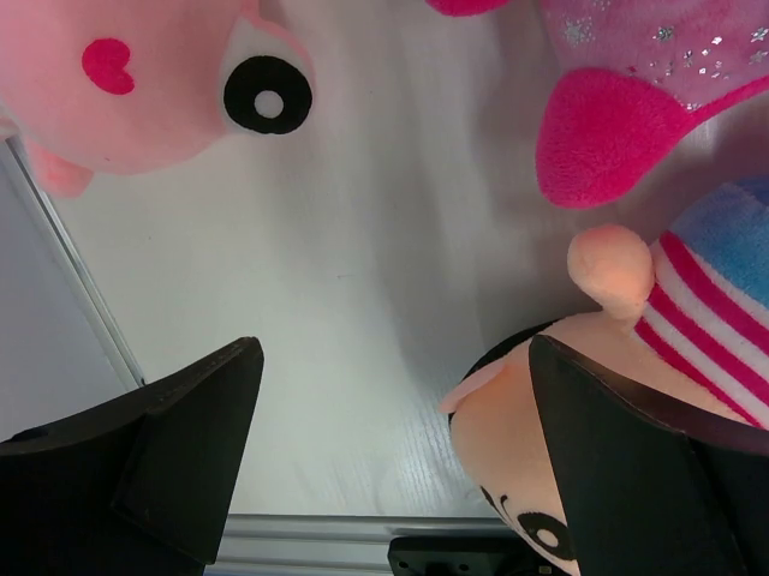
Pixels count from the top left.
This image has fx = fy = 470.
Tell me if the pink toy near (655, 66) is further right than the fingers. Answer yes or no.
yes
With 11 centimetres more along my pointing direction, would I still be short of the pink toy near (655, 66)? Answer yes or no.
no
